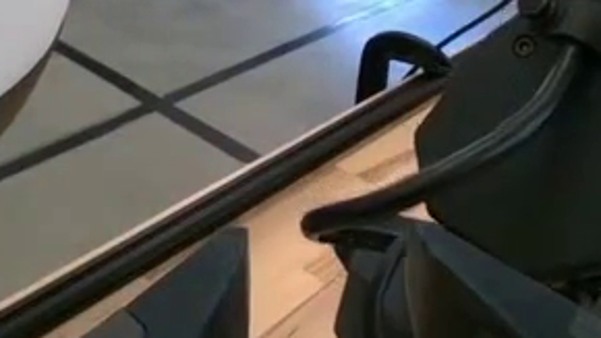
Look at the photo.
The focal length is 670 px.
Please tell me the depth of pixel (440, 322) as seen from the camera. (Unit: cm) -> 9.1 centimetres.
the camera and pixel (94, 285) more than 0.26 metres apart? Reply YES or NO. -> YES.
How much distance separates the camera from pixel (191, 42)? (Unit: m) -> 2.935 metres.
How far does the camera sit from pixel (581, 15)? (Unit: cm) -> 16.0 centimetres.
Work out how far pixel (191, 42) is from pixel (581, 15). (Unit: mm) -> 2877 millimetres.
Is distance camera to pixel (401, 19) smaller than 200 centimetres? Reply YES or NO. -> NO.
